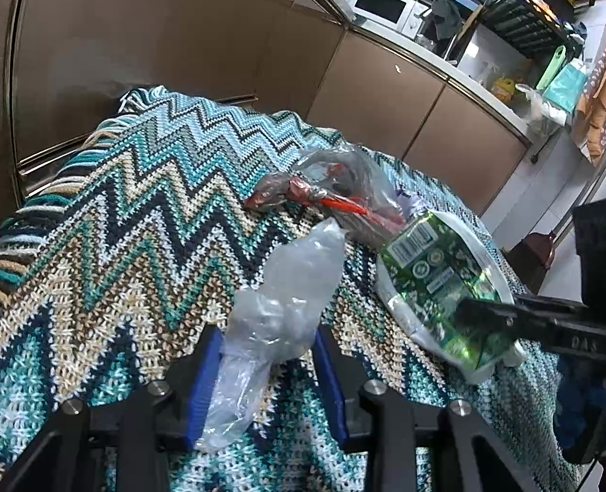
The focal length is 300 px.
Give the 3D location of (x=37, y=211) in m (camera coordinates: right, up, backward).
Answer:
(-0.148, 0.021, -0.115)

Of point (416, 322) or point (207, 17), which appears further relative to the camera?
point (207, 17)

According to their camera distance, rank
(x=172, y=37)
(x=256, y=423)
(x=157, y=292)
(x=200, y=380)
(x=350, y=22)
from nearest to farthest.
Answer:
(x=200, y=380)
(x=256, y=423)
(x=157, y=292)
(x=172, y=37)
(x=350, y=22)

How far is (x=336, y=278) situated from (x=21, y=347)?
134mm

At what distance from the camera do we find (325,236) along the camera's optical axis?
12.3cm

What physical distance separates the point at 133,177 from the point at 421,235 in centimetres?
20.6

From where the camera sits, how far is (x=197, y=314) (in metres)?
0.131

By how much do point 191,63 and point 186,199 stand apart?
317mm

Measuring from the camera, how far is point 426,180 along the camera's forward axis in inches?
20.05

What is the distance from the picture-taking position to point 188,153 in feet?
0.769

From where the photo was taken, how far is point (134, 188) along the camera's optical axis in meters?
0.170

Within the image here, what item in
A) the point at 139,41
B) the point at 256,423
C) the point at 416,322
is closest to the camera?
the point at 256,423

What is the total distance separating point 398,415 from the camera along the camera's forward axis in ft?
0.218

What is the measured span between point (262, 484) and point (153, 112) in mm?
330

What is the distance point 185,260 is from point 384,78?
117.8cm

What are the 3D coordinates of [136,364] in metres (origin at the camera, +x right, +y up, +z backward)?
(-0.065, -0.047, -0.097)

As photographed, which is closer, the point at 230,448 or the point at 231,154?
the point at 230,448

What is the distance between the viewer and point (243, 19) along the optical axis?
1.310ft

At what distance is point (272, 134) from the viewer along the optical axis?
342 millimetres

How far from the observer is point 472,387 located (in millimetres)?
179

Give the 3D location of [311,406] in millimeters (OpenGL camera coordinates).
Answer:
(6, -75, -124)

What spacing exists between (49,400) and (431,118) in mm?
1297

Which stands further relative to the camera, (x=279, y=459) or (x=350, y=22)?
(x=350, y=22)
